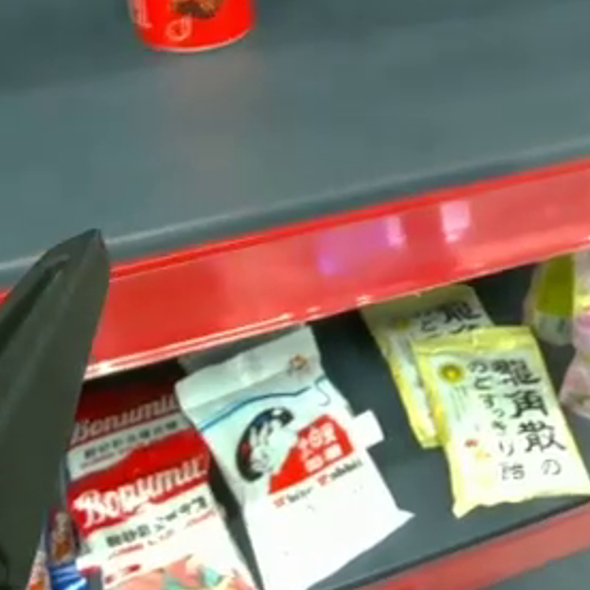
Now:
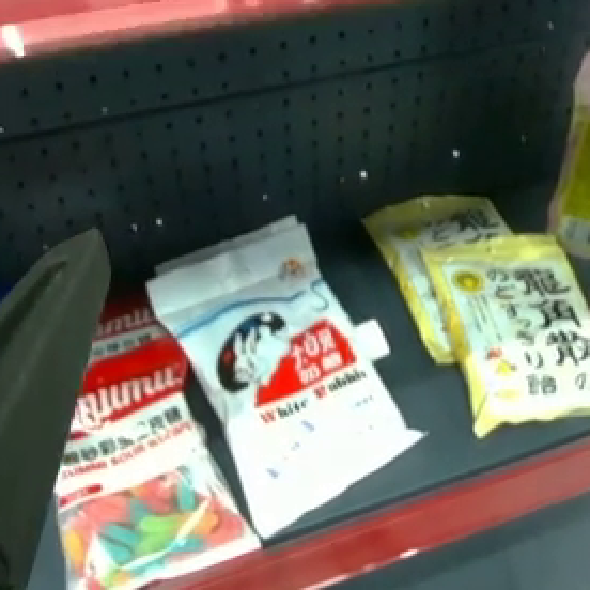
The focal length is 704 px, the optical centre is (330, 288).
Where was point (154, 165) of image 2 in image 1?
hidden
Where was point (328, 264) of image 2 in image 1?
[329, 357]
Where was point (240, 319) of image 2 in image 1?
[254, 413]
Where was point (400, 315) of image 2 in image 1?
[393, 403]
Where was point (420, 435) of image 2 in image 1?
[408, 515]
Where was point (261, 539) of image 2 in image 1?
out of view
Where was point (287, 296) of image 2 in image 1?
[294, 391]
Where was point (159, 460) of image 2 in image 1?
[187, 542]
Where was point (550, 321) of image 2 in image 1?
[521, 411]
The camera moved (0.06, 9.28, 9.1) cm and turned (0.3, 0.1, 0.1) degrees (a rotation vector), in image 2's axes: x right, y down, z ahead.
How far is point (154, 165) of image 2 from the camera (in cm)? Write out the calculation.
Match in image 1: hidden, so can't triangulate
Depth ≈ 57.1 cm
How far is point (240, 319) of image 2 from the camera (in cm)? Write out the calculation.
Match in image 1: (254, 413)
Lens distortion: small
With the camera's turn undone = (254, 413) rotated by (-0.3, -0.1, -0.1) degrees = (253, 417)
Shift in y = 417 - 319 = 98 px
Pixels from centre = 417 - 288 = 129 px
Depth = (focal length · move down - pixels from centre · move ahead) / shift = (704 · 9.28 - 129 · 9.1) / 98 = (6533.12 - 1173.9) / 98 = 5359.22 / 98 = 54.7 cm
